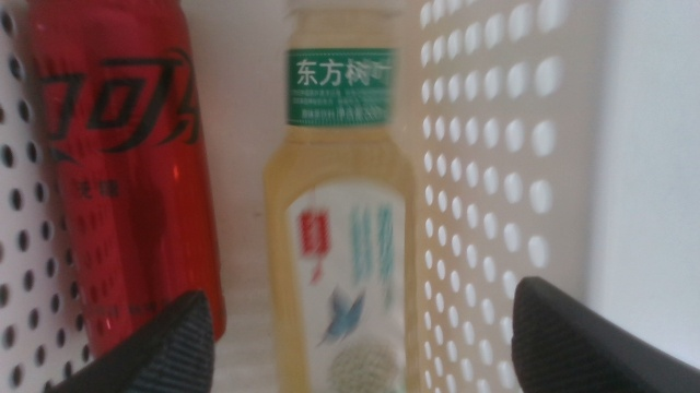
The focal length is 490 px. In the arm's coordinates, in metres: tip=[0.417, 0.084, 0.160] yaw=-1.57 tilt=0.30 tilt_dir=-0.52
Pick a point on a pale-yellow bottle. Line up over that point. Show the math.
Pale-yellow bottle: pixel (341, 218)
Going straight down, the gripper lands at: (337, 269)
Gap right in the picture ≈ 0.002 m
Gap up in the picture ≈ 0.018 m
Picture right, in the arm's axes = (cos(yaw), sin(yaw)) = (cos(-1.57), sin(-1.57)) = (0.001, -1.000)
Picture up, in the arm's axes = (-sin(yaw), cos(yaw)) = (1.000, 0.001)
Move = gap right × picture right + gap up × picture up = 0.002 × (0.001, -1.000) + 0.018 × (1.000, 0.001) = (0.018, -0.002) m
New position = tip + move = (0.417, 0.084) + (0.018, -0.002) = (0.435, 0.082) m
Distance to move = √(0.018² + (-0.002)²) = 0.018 m
Lined up before the move (within 0.02 m)? 0.018 < 0.02, so yes
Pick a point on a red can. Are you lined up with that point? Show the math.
Red can: pixel (120, 164)
Going straight down, the gripper lands at: (337, 269)
Gap right in the picture ≈ -0.071 m
Gap up in the picture ≈ 0.040 m
Picture right, in the arm's axes = (cos(yaw), sin(yaw)) = (cos(-1.57), sin(-1.57)) = (0.001, -1.000)
Picture up, in the arm's axes = (-sin(yaw), cos(yaw)) = (1.000, 0.001)
Move = gap right × picture right + gap up × picture up = -0.071 × (0.001, -1.000) + 0.040 × (1.000, 0.001) = (0.040, 0.071) m
New position = tip + move = (0.417, 0.084) + (0.040, 0.071) = (0.457, 0.155) m
Distance to move = √(0.040² + 0.071²) = 0.081 m
Lined up (within 0.02 m)? 0.081 ≥ 0.02, so no
